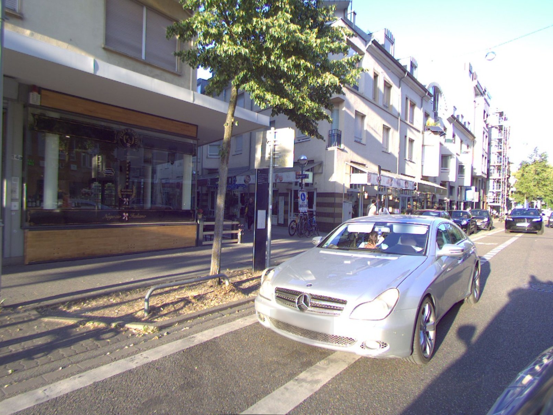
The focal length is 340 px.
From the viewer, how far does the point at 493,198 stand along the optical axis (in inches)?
2238

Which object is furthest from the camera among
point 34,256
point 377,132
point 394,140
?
point 394,140

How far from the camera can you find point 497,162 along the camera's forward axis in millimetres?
56160

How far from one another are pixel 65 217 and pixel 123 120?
271 centimetres

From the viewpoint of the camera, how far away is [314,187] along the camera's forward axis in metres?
19.1

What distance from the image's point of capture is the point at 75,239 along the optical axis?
7610 mm

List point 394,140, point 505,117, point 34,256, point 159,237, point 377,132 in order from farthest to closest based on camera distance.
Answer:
1. point 505,117
2. point 394,140
3. point 377,132
4. point 159,237
5. point 34,256

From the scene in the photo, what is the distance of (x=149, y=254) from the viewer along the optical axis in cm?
876

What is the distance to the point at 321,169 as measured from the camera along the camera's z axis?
18.4 meters

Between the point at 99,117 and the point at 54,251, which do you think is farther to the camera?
the point at 99,117

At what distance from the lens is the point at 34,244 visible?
6.95 metres

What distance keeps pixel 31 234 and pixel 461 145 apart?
4263cm

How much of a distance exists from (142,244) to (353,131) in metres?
13.4

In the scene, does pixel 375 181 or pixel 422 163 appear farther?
pixel 422 163

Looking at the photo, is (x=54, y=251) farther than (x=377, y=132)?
No

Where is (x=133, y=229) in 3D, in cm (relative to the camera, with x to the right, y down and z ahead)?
(-374, 56, 874)

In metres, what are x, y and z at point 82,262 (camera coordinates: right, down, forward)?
(-4.31, 1.18, 7.37)

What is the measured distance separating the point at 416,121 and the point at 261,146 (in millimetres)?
23614

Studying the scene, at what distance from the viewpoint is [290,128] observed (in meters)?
6.73

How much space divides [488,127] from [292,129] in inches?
2008

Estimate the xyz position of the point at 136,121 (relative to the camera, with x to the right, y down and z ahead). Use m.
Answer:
(-3.68, -2.17, 8.78)

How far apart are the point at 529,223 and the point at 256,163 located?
22.6 meters

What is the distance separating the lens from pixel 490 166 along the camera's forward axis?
187ft
